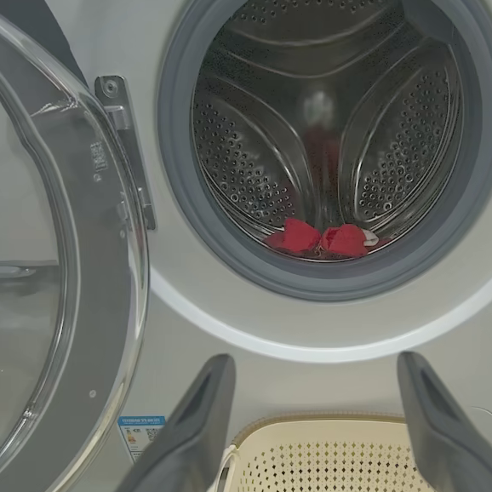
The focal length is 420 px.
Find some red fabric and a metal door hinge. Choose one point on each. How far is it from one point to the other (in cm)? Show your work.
Red fabric: pixel (344, 239), depth ≈ 47.8 cm
Metal door hinge: pixel (109, 88), depth ≈ 34.2 cm
Gap across the image ≈ 23.2 cm
Depth gap = 47.8 - 34.2 = 13.6 cm
Total distance = sqrt(gap across the image^2 + depth gap^2) = sqrt(23.2^2 + 13.6^2) = 26.9 cm
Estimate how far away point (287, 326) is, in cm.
46.7
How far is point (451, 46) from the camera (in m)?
0.348
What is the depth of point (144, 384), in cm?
48.1
